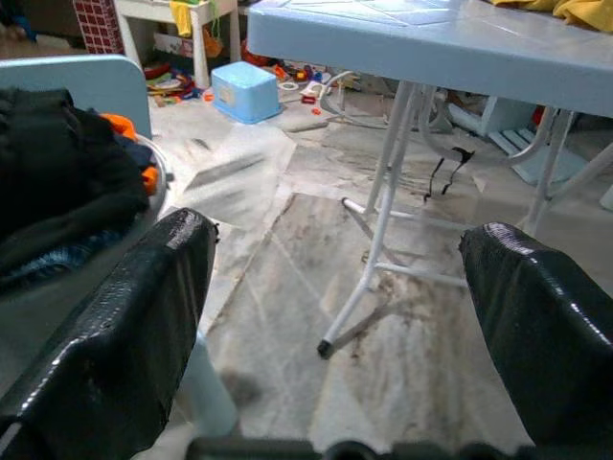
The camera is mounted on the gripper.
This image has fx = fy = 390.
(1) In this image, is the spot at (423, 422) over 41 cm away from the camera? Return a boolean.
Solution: True
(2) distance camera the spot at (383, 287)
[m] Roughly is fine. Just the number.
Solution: 1.10
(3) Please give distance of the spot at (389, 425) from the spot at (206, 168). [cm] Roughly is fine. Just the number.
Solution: 107
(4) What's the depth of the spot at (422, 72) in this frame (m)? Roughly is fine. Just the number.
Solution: 0.39
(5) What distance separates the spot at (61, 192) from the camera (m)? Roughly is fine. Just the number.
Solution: 0.35
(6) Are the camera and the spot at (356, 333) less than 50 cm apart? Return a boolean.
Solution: False
